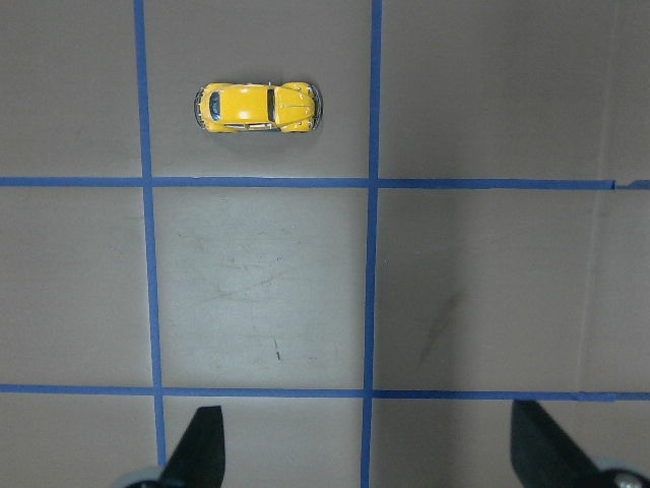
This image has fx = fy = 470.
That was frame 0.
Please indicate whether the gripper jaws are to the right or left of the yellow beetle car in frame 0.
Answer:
right
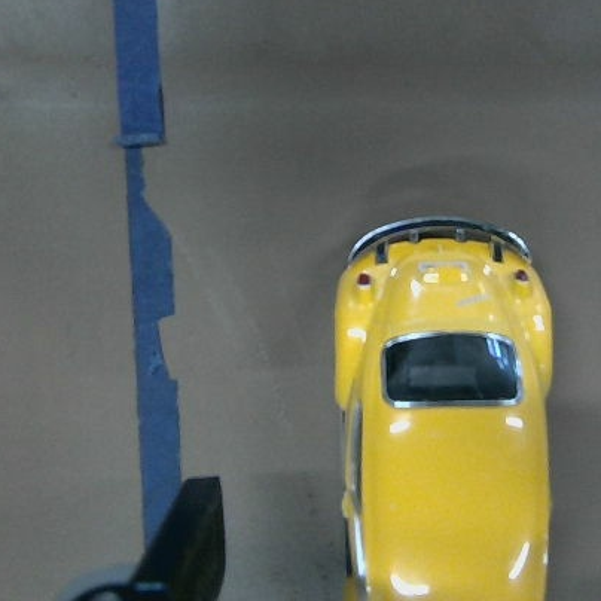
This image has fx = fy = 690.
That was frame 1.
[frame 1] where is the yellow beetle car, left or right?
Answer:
right
